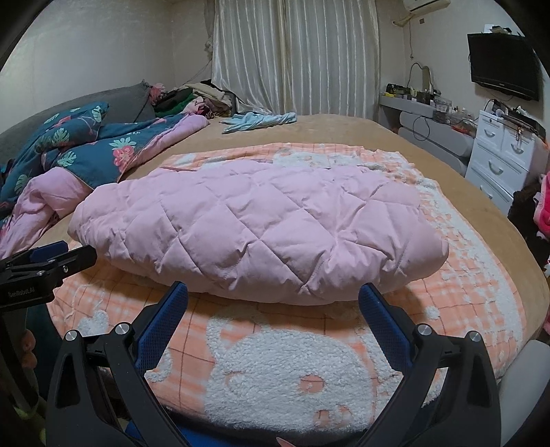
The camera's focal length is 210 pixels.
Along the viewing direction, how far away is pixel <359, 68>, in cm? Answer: 203.3cm
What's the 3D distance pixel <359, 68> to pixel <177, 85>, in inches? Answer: 100.3in
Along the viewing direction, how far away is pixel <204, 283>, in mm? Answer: 244mm
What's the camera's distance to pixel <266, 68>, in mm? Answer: 2163mm
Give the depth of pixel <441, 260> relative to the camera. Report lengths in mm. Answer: 172mm
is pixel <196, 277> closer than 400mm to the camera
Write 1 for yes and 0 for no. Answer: 1
